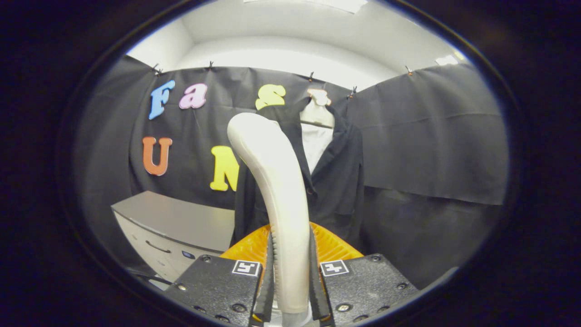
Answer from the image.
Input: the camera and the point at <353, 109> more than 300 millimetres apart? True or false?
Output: true
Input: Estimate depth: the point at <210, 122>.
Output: 554 millimetres
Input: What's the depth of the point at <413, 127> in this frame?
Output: 290 millimetres
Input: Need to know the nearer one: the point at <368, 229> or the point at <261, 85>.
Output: the point at <368, 229>
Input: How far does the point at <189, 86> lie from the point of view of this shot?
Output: 503 millimetres
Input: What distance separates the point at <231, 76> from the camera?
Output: 557 millimetres
